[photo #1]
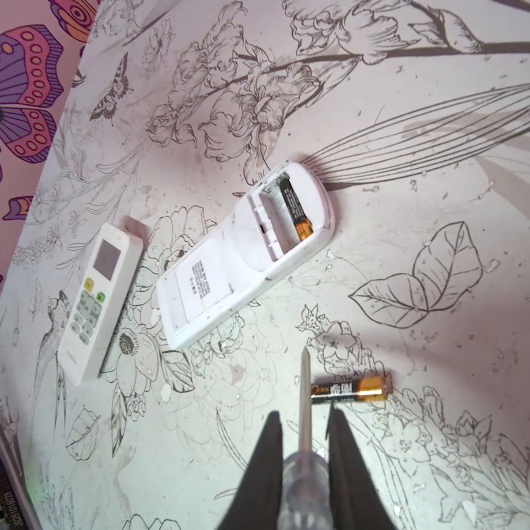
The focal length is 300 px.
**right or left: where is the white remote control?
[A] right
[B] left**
B

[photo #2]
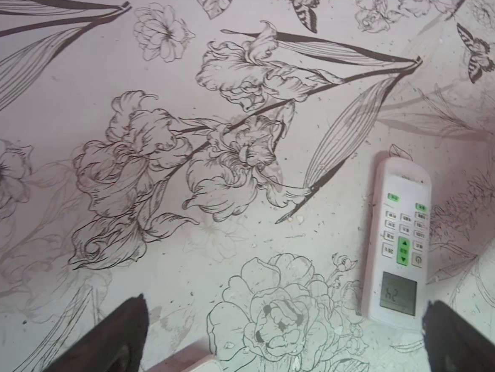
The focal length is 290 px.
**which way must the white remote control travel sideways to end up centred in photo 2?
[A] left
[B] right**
A

